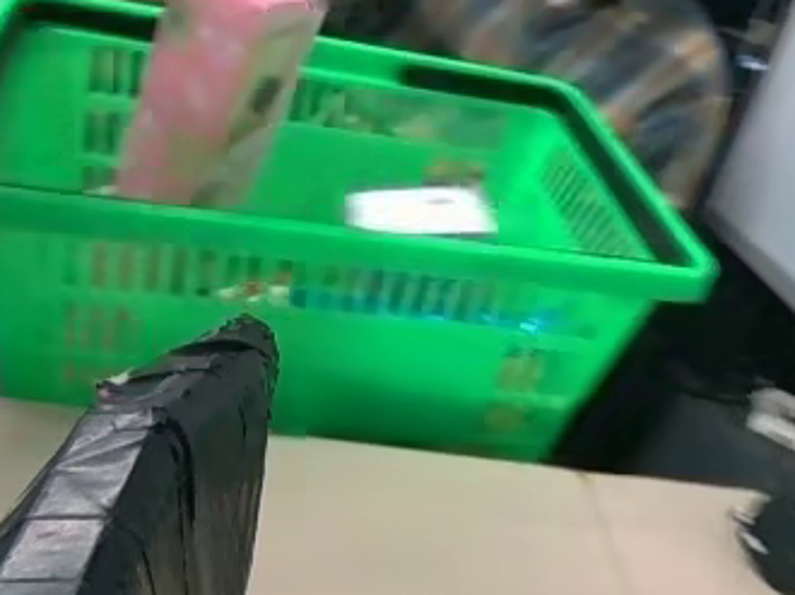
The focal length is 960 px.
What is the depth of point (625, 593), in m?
0.483
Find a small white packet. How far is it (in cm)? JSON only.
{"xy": [415, 210], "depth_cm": 67.0}
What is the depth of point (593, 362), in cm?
57.8
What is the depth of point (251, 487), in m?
0.093
